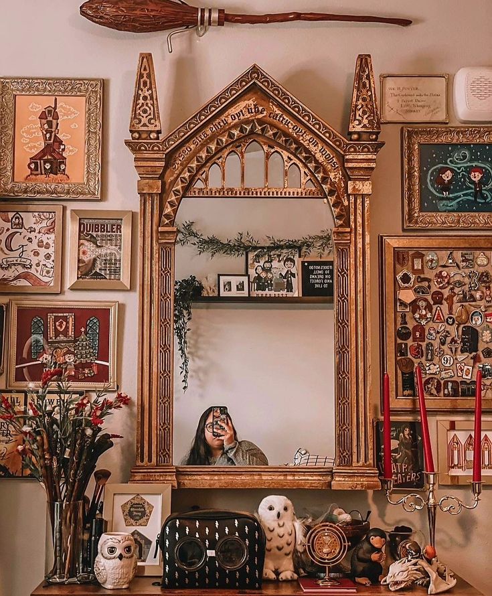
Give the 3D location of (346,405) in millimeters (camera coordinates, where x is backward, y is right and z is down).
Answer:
(-2420, 300, 321)

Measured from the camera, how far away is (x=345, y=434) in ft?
7.91

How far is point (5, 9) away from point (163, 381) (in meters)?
1.31

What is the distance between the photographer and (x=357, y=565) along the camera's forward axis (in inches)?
86.5

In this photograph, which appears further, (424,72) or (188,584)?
(424,72)

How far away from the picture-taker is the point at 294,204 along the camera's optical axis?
2.48m

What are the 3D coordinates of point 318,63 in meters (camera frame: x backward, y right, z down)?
(-2.62, 0.23, -0.76)

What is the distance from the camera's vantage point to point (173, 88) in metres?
2.61

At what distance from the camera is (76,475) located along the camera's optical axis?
7.31ft

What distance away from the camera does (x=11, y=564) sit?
245 centimetres

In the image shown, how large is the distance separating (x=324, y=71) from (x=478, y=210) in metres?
0.67

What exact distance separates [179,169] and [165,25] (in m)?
0.48

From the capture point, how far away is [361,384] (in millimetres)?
2426

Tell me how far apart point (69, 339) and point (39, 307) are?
5.4 inches

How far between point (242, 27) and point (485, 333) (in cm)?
125

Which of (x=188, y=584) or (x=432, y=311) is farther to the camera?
(x=432, y=311)

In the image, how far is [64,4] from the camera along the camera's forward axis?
263 cm

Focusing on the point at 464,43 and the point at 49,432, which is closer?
the point at 49,432

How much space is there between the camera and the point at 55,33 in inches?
103

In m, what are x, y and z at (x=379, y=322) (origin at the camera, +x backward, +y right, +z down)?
(-2.54, 0.42, 0.08)

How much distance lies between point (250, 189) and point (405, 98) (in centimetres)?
61
